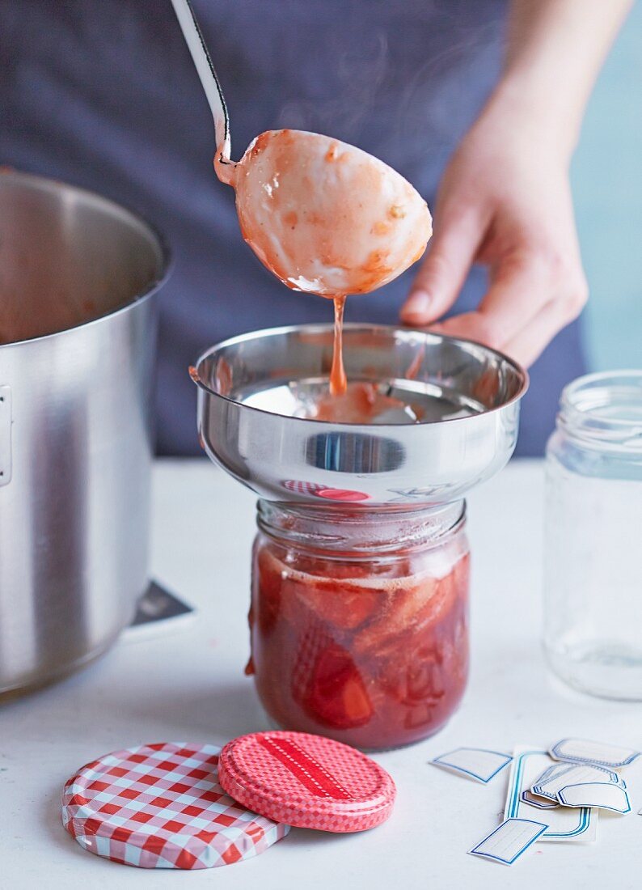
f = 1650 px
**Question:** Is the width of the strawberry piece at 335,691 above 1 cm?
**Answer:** Yes

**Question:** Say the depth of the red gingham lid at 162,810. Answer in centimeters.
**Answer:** 59.9 cm

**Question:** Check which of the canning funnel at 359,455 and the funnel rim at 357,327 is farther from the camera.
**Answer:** The funnel rim

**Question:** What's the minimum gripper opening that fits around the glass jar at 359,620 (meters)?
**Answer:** 0.084 m

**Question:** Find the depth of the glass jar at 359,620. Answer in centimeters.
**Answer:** 63.5 cm

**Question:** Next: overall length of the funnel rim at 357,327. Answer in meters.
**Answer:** 0.138 m

